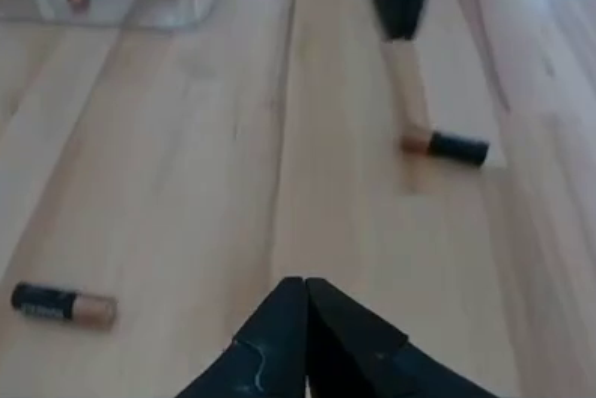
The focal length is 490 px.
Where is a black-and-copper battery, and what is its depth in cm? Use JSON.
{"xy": [69, 305], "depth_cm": 22.7}
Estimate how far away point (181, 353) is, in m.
0.224
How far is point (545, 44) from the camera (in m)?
0.361
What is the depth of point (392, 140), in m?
0.303
